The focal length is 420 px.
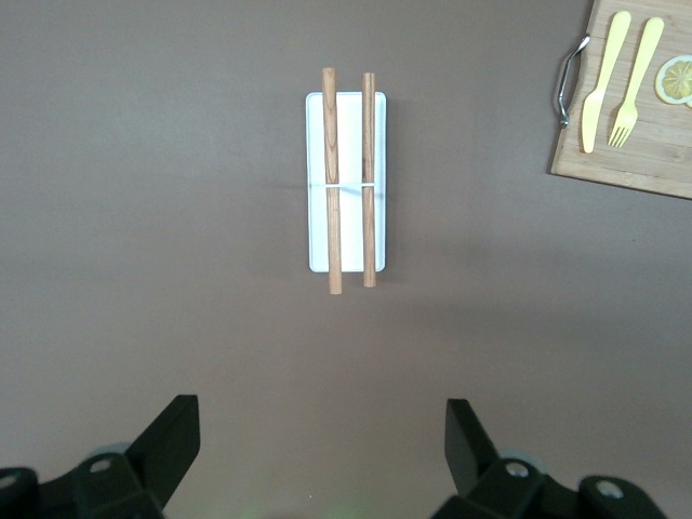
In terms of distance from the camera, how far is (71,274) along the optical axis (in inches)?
23.55

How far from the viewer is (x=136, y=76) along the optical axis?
550 mm

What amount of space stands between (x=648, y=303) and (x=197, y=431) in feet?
2.210

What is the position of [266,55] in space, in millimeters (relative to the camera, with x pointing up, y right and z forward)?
(273, -109, 546)

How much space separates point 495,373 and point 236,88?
1.804ft

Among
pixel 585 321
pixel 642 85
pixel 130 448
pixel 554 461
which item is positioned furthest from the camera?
pixel 554 461

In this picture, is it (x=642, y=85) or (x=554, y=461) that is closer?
(x=642, y=85)

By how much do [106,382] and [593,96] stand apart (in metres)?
0.796

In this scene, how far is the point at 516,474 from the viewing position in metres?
0.102

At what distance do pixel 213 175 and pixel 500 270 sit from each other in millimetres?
425

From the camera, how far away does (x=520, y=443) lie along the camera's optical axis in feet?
2.138

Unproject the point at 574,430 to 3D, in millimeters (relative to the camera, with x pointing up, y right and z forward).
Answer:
(-260, 351, 648)

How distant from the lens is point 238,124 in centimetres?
56.2

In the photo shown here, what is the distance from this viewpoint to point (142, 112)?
0.558m

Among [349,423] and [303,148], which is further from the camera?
[349,423]

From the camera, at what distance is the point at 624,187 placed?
57.7 centimetres

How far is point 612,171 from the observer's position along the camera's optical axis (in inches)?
22.13
